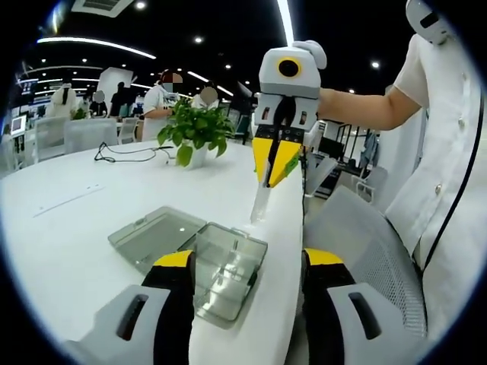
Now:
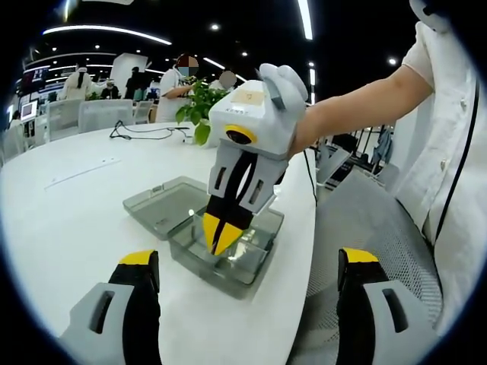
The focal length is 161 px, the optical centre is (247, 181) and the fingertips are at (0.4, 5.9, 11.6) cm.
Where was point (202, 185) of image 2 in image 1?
[184, 216]
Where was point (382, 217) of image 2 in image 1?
[371, 238]
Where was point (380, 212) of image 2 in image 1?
[369, 233]
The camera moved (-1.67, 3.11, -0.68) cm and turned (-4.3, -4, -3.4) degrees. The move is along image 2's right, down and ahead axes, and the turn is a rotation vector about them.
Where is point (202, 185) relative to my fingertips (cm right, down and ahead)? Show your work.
In image 1: (184, 216)
Lens distortion: too large to triangulate
Depth ~ 32.7 cm
Right of the camera ~ -9.4 cm
Down from the camera ~ 0.8 cm
Offset = (right, down, depth) - fingertips = (-9.4, 0.8, 32.7) - (0.4, 5.9, 11.6) = (-9.8, -5.1, 21.1) cm
If I closed now, would that point be between the fingertips? no
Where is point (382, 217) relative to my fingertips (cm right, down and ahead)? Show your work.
In image 1: (371, 238)
Lens distortion: too large to triangulate
Depth ~ 20.4 cm
Right of the camera ~ 24.0 cm
Down from the camera ~ 6.4 cm
Offset = (right, down, depth) - fingertips = (24.0, 6.4, 20.4) - (0.4, 5.9, 11.6) = (23.6, 0.5, 8.8) cm
If I closed now, would that point be between the fingertips? no
